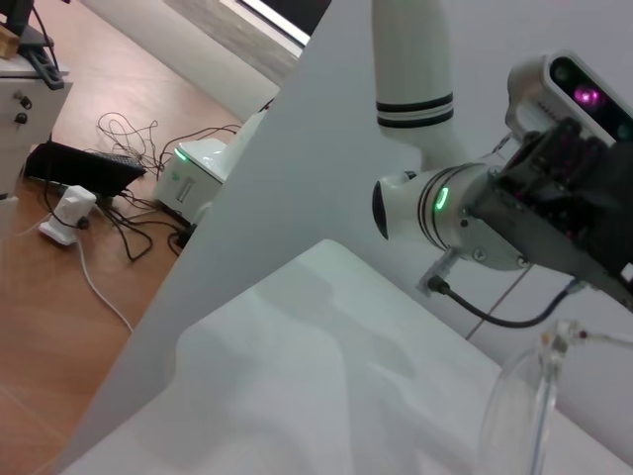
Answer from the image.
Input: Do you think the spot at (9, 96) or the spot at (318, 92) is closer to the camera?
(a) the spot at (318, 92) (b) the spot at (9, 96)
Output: a
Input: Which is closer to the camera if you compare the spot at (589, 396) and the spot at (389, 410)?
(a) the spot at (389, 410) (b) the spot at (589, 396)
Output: a
